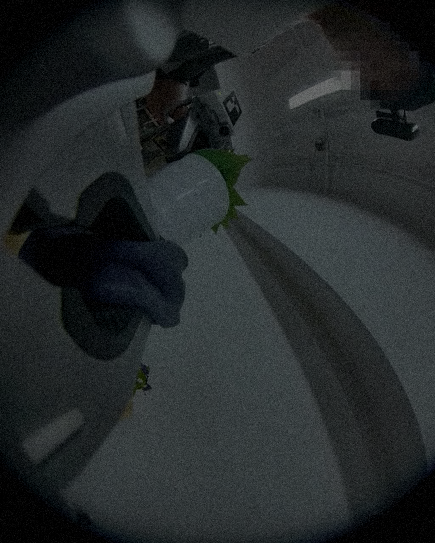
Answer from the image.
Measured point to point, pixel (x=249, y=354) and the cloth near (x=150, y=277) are 17.1 inches apart.
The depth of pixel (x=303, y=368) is 11.9 inches.
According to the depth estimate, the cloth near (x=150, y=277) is 3.2 inches from the camera.
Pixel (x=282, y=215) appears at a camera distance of 34.3 inches.
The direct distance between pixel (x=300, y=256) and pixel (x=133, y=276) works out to 21.6 inches.
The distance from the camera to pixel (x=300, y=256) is 18.5 inches.
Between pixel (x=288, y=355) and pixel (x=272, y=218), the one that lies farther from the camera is pixel (x=272, y=218).
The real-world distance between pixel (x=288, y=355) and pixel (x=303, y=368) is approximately 2.6 inches.
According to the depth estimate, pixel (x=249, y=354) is 14.9 inches from the camera.
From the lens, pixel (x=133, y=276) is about 3.0 inches away.
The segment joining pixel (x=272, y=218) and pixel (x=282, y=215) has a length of 3.7 inches.
